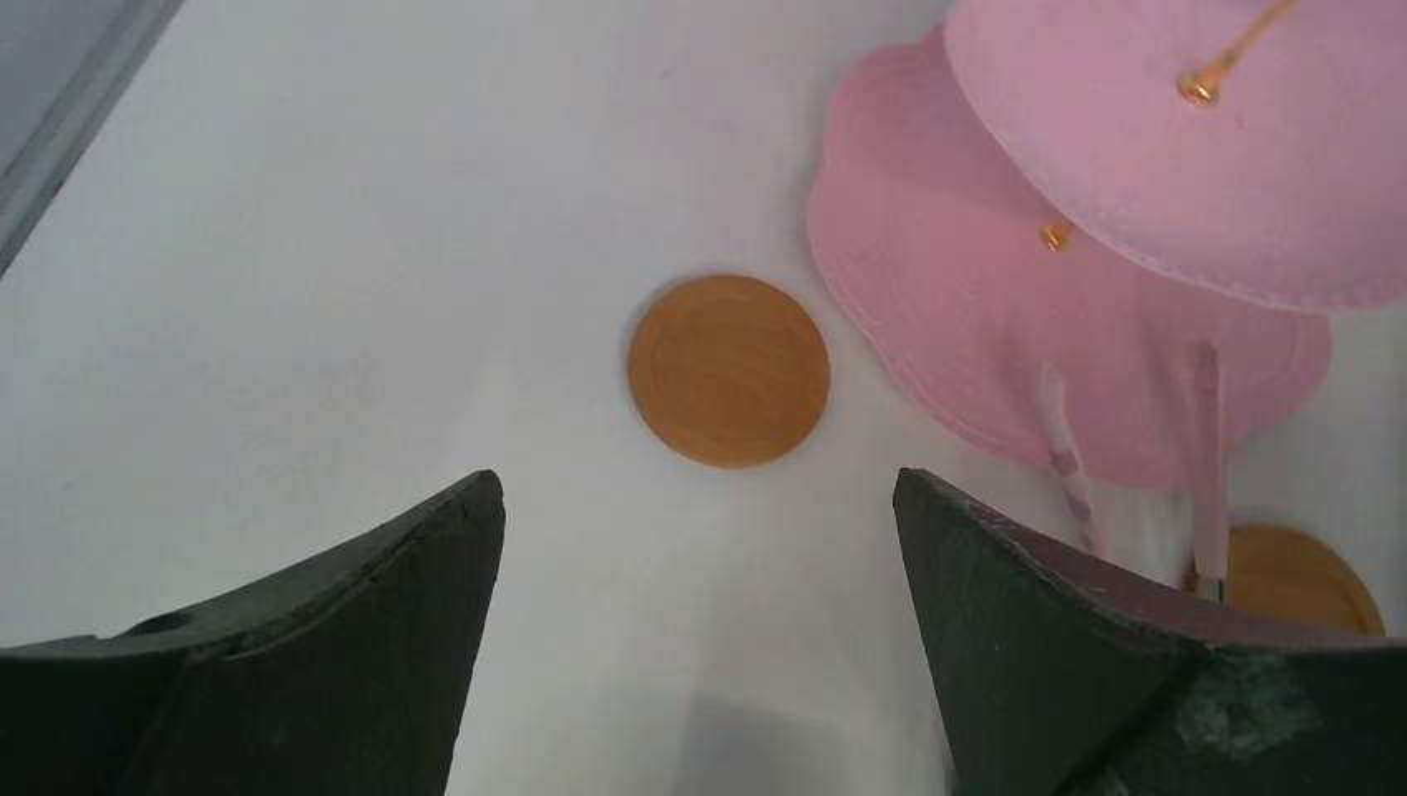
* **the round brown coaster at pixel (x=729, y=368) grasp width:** 9.0 centimeters
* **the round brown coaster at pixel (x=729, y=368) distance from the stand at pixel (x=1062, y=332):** 16.3 centimeters
